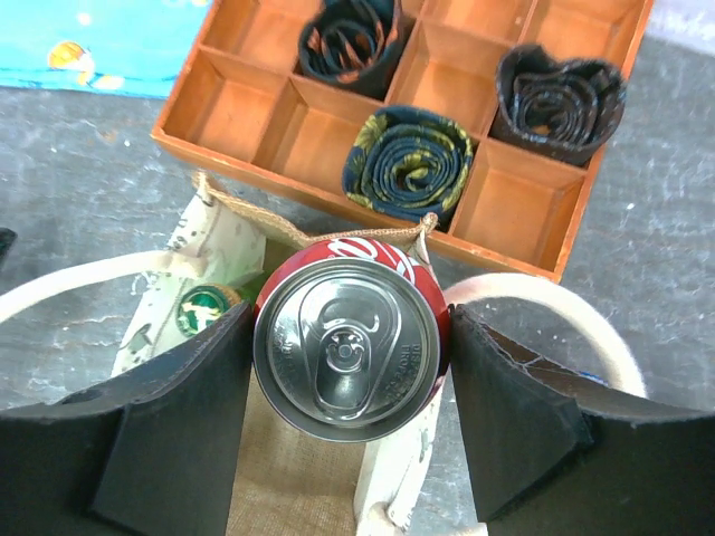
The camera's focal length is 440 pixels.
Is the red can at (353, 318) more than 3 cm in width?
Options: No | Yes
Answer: Yes
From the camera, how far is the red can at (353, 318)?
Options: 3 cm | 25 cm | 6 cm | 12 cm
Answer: 12 cm
